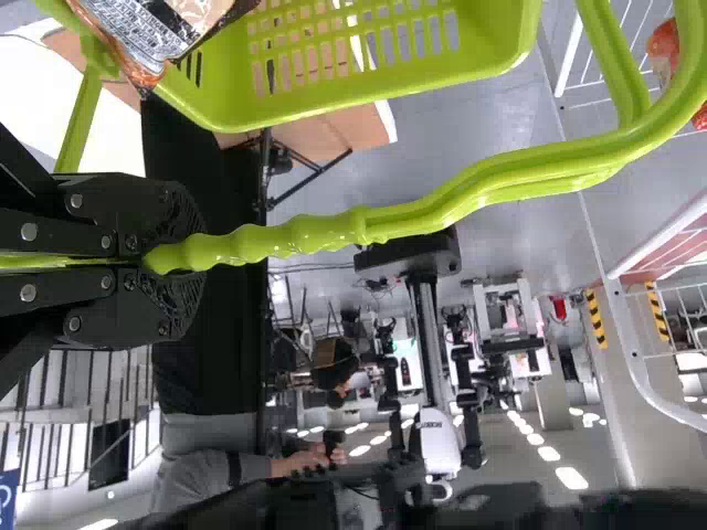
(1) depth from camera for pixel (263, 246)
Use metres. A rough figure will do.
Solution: It's about 0.17 metres away.
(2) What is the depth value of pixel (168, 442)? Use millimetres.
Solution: Estimated at 1192 millimetres.
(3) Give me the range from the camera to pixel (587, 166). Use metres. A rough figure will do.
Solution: Depth: 0.17 metres.
